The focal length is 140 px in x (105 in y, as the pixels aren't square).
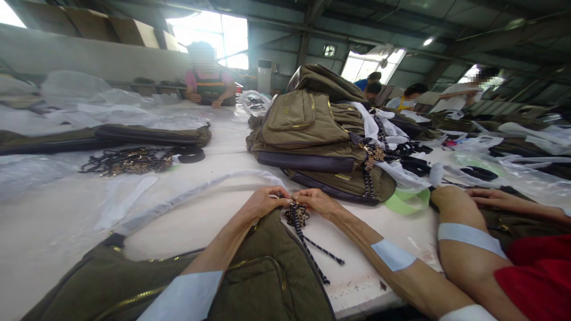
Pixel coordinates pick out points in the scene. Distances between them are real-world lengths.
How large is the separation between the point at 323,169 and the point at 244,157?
1.119 feet

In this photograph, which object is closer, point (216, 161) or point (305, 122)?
point (305, 122)

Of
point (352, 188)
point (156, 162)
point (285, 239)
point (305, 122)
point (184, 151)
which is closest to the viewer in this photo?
point (285, 239)

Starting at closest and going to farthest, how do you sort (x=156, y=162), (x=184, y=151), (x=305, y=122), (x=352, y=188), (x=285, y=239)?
(x=285, y=239) < (x=305, y=122) < (x=352, y=188) < (x=156, y=162) < (x=184, y=151)

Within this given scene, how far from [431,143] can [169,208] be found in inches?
53.66

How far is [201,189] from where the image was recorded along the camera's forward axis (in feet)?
1.087

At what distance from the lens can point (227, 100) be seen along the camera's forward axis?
4.260 feet

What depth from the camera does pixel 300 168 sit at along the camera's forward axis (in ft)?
1.240

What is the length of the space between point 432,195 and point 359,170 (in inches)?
9.02

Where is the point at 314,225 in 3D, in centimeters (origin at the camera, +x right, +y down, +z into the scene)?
(6.3, 20.0, 31.7)

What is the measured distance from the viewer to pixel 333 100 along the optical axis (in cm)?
47.2

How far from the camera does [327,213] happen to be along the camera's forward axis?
0.288 meters

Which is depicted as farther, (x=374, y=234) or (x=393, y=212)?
(x=393, y=212)

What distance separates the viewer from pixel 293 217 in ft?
0.999

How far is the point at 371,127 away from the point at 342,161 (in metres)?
0.163

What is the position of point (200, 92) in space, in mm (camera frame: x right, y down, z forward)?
(-874, -897, 1410)

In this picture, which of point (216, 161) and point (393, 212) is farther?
point (216, 161)

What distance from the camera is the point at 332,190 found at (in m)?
0.384

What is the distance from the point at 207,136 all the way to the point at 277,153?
0.409 meters

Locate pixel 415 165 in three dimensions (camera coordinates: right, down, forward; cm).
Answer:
(54.7, 3.4, 58.9)

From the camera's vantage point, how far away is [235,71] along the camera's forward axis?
5.616 m

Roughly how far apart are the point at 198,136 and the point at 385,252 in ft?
2.330

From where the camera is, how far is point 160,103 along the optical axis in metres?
1.147
